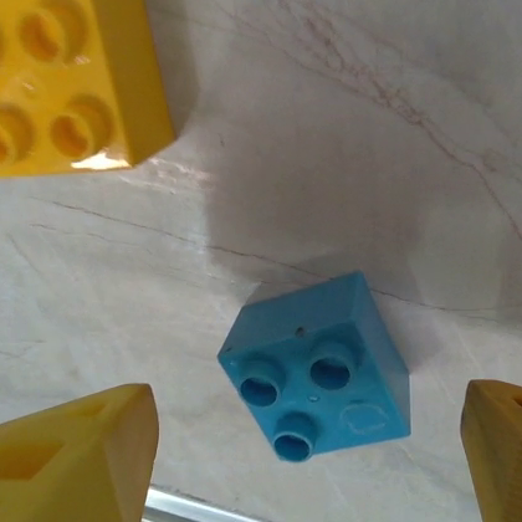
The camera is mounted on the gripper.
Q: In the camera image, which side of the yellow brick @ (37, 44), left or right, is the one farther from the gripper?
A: Left
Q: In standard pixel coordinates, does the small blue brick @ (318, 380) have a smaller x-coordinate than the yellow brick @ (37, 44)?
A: No
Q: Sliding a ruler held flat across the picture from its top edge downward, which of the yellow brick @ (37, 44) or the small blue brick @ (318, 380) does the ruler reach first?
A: The yellow brick
